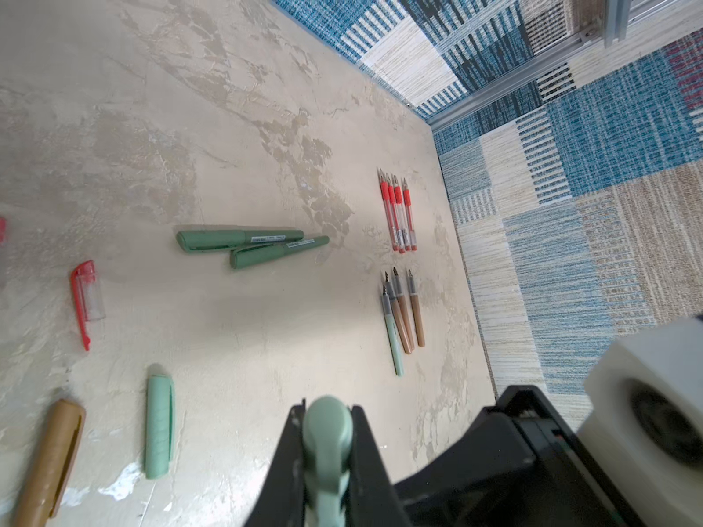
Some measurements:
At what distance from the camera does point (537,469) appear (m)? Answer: 0.124 metres
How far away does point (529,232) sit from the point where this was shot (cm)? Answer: 74.7 centimetres
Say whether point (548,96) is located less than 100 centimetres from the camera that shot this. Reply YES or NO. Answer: YES
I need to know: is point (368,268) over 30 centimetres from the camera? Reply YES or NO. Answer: YES
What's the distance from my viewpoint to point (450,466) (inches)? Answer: 4.8 inches
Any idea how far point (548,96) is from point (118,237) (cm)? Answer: 87.8 centimetres
